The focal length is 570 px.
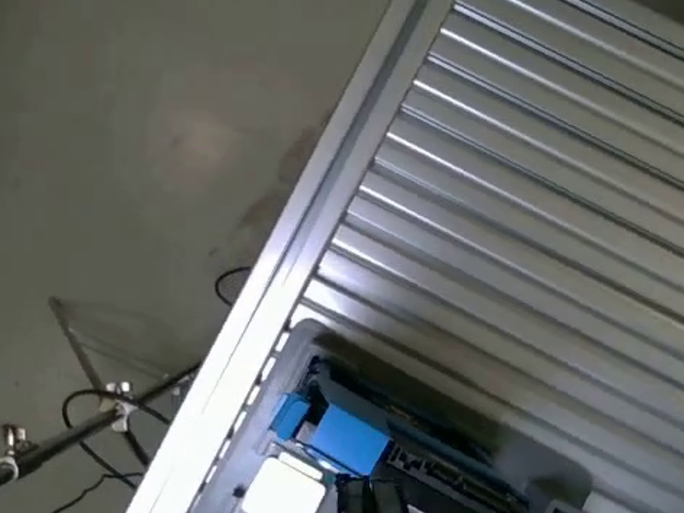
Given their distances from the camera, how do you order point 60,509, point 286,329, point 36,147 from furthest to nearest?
1. point 36,147
2. point 60,509
3. point 286,329

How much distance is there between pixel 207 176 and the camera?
4.014 feet

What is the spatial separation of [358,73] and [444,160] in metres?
0.082

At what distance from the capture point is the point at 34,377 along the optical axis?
46.30 inches

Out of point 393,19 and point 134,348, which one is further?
point 134,348

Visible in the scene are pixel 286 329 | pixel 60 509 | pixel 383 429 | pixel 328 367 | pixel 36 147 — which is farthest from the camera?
pixel 36 147

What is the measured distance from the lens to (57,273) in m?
1.199

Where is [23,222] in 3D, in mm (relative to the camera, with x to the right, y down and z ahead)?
(-691, -74, 1213)

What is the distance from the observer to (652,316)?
1.239 feet

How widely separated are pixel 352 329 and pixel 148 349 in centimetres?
91.9

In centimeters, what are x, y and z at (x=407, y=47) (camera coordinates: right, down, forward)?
(4.4, -14.0, 39.0)

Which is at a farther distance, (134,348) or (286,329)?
(134,348)

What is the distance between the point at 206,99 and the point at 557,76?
0.984 meters

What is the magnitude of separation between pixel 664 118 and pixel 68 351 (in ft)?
3.810

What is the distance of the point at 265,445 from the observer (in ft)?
1.145

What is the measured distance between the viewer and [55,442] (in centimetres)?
61.7

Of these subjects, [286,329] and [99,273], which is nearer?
[286,329]

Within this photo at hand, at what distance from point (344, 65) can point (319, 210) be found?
94.5 cm

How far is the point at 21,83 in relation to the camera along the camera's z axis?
1.250 meters

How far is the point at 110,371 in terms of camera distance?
1175 millimetres

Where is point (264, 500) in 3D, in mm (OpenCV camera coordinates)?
(-48, 150, 341)

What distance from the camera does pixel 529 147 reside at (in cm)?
38.7

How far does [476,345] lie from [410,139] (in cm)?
14.3
